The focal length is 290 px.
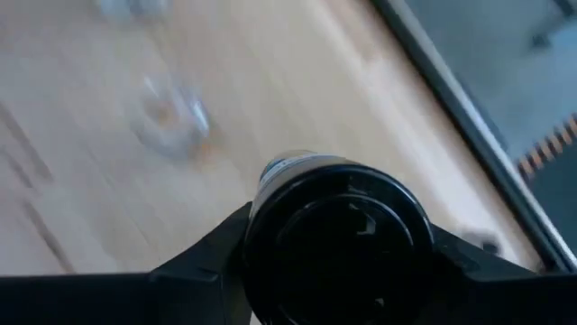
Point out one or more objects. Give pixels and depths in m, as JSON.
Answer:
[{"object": "black cap", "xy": [338, 236], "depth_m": 0.069}]

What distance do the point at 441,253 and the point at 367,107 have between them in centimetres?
34.1

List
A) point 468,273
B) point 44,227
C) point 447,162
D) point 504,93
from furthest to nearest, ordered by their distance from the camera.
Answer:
point 504,93
point 447,162
point 44,227
point 468,273

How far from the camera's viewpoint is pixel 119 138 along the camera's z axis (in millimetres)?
341

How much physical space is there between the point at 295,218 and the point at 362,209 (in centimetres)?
1.6

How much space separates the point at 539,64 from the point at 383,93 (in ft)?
4.70

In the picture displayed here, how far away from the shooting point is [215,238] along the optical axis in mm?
74

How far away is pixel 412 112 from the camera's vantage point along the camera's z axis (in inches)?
15.60

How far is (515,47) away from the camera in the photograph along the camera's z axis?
1326 millimetres

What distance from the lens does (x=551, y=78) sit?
4.386 feet

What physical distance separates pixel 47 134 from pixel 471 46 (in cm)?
153.0

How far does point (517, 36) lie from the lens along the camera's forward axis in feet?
4.38

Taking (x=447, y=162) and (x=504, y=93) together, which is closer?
(x=447, y=162)

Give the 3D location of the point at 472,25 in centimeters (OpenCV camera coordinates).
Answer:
(81.1, -62.6, 130.7)

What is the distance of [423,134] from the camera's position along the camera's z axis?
395 millimetres

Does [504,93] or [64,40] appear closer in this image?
[64,40]

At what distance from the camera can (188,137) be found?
35.2cm

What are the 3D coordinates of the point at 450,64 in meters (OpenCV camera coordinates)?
(0.686, -0.436, 1.268)
